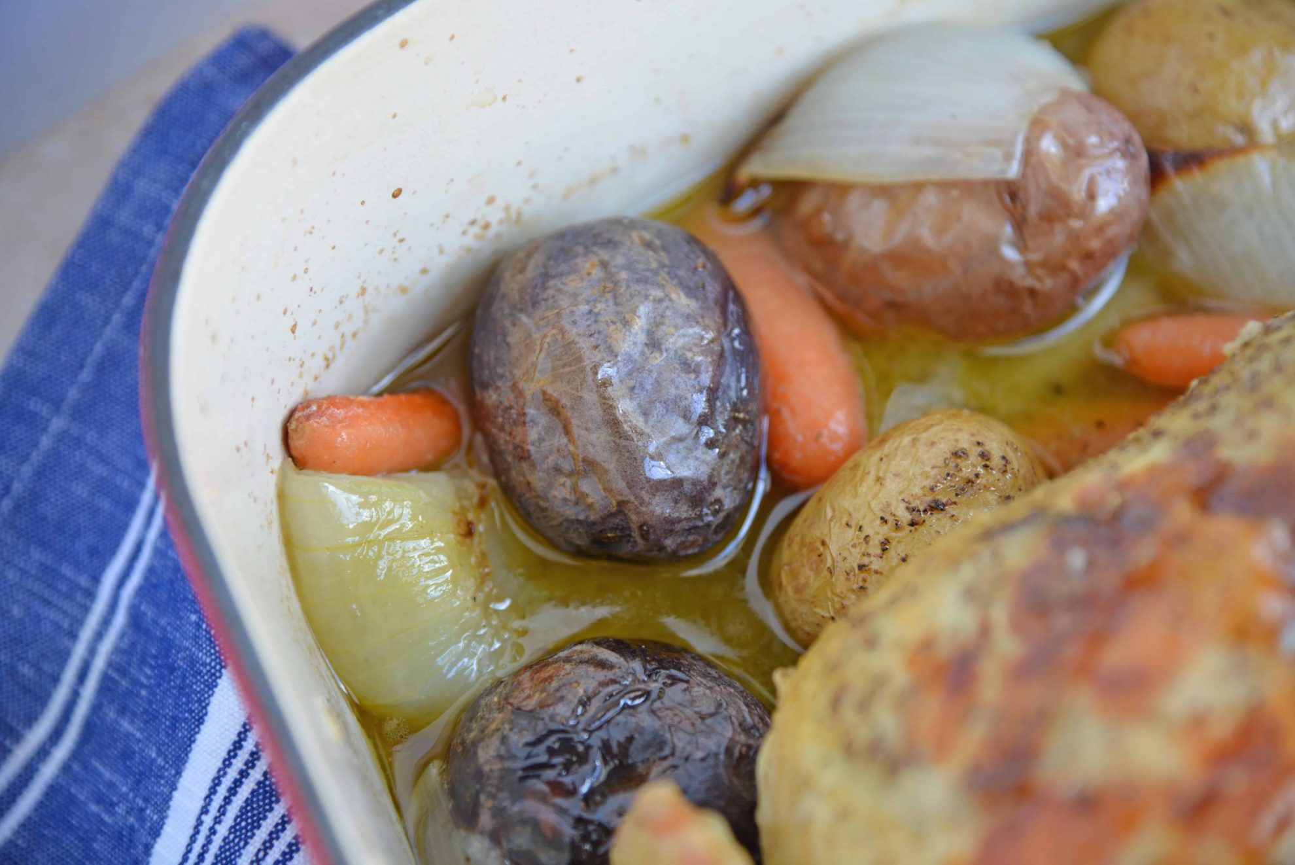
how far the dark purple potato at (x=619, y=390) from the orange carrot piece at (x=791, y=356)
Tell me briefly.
I'd say 3.8 centimetres.

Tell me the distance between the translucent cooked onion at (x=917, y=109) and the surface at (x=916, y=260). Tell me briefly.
The distance is about 2.3 centimetres.

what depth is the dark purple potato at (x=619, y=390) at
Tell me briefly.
Around 20.6 centimetres.

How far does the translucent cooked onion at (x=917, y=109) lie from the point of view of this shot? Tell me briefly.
Around 22.4 centimetres.

